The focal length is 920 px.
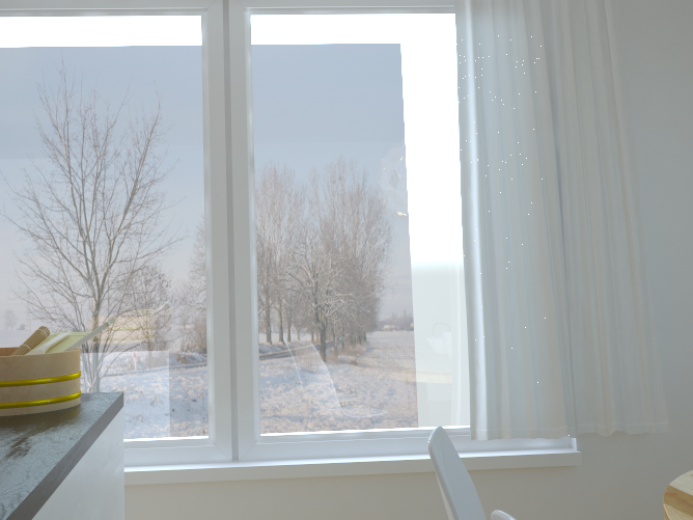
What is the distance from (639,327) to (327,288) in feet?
4.13

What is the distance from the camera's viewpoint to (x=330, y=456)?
3766 mm

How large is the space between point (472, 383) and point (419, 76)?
4.23 ft

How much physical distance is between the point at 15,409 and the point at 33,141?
1.80 m

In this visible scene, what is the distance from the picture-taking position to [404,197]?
3871mm

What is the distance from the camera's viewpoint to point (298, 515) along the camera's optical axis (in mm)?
3682

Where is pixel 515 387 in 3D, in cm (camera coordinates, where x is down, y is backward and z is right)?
(49, -369, 65)

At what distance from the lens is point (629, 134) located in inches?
151

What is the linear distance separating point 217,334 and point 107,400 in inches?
51.7

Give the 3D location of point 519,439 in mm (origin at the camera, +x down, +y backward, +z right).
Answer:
(720, -3871, 695)

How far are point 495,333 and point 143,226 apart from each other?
148 centimetres

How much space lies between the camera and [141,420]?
3.70m

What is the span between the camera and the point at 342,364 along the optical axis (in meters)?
3.82

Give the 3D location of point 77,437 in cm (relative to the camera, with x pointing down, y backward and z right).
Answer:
(35, -182, -53)

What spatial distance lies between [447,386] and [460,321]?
0.89 ft

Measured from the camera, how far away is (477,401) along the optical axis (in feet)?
12.2

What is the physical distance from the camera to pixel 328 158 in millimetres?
3831

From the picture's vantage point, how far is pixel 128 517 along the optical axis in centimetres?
359
